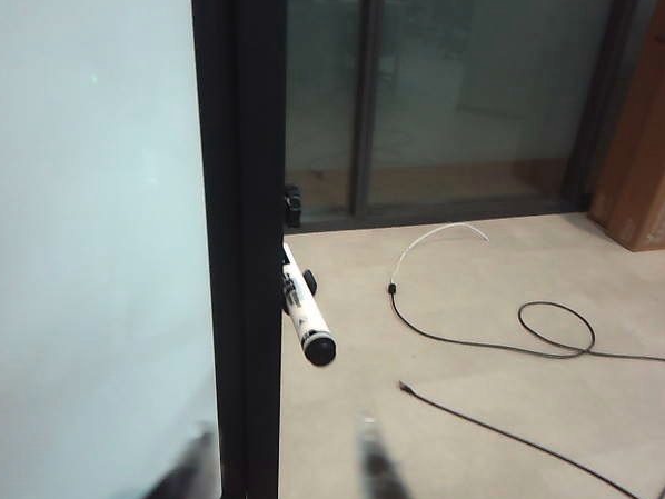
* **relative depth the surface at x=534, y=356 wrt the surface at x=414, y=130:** -0.5 m
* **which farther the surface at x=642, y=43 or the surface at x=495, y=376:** the surface at x=642, y=43
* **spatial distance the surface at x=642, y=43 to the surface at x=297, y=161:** 1.5 m
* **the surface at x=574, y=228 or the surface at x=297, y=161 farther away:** the surface at x=574, y=228
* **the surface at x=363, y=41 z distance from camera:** 1.8 m
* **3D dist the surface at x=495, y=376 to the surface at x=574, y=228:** 1.3 m
